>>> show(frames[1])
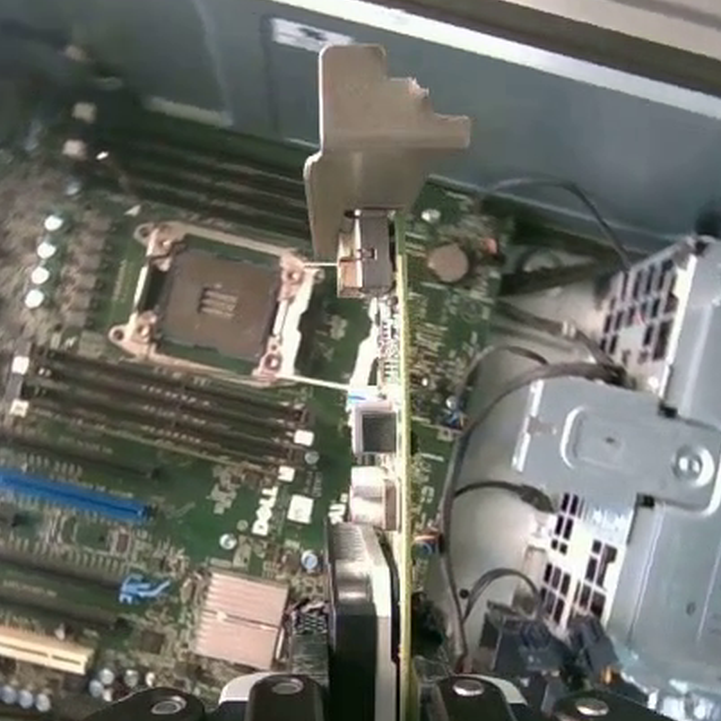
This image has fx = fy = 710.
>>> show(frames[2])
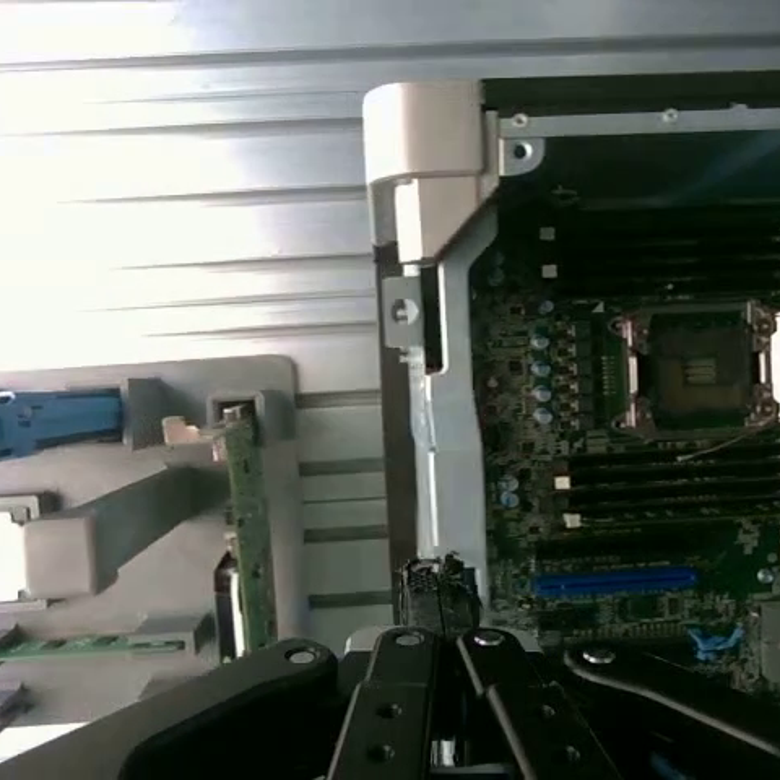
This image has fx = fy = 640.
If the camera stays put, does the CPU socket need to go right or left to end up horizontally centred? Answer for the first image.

right

